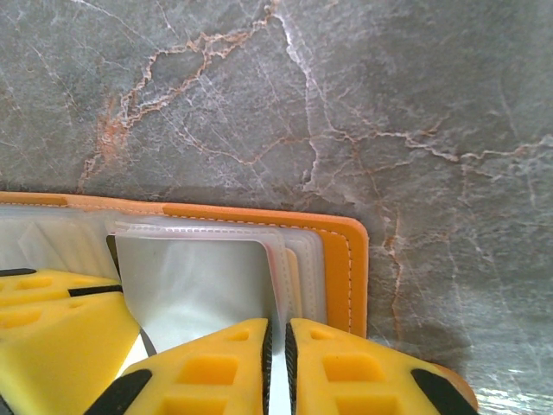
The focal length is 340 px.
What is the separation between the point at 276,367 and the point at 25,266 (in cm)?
10.4

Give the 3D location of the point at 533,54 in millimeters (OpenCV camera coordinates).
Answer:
(44, -26, 58)

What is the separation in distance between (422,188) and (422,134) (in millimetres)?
12

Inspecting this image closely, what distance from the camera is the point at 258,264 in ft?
0.286

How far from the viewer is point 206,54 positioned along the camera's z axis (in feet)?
0.260

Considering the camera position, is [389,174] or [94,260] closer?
[389,174]

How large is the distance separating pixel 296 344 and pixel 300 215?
30 mm

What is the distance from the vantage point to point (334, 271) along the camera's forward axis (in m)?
0.085

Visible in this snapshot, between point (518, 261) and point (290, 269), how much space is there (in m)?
0.050

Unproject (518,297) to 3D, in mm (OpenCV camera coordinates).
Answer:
(53, 21, 75)

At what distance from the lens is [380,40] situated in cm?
6.5

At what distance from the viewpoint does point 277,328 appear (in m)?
0.094

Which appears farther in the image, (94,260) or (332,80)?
(94,260)

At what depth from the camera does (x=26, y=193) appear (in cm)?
12.3

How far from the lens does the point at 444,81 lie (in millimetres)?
64

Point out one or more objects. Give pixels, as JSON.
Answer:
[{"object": "see-through pocket leaf", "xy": [199, 285]}]

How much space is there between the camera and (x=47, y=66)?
9.9cm
